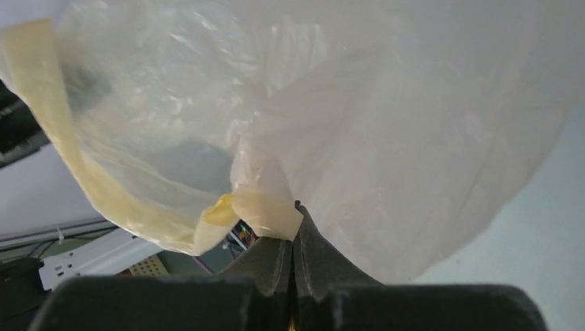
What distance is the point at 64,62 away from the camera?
20.7 centimetres

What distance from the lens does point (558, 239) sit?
341 mm

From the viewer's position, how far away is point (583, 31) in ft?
1.042

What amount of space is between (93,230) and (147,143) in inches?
28.68

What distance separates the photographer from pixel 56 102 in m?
0.190

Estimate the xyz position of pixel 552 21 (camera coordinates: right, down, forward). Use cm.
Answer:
(25.5, -14.1, 32.9)

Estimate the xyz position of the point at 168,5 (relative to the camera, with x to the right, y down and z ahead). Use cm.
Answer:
(-7.8, -10.0, 21.4)

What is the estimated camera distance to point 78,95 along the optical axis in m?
0.212

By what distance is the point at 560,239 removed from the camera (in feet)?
1.114

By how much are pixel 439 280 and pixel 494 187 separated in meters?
0.139

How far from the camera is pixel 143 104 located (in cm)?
21.7

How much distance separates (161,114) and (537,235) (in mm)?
384

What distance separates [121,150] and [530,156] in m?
0.378

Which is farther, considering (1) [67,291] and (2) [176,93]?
(2) [176,93]

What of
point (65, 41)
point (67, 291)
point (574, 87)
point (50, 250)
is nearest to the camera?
point (67, 291)

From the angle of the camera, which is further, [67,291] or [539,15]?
[539,15]

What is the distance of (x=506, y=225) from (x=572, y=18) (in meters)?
0.215

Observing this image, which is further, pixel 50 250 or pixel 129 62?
pixel 50 250

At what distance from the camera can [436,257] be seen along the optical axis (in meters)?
0.402

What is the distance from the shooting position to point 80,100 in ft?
0.695

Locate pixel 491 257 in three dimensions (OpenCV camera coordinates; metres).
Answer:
(0.228, 0.105, 0.383)

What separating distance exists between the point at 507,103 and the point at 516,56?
0.156 ft

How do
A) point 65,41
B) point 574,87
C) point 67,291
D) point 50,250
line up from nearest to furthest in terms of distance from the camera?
point 67,291
point 65,41
point 574,87
point 50,250
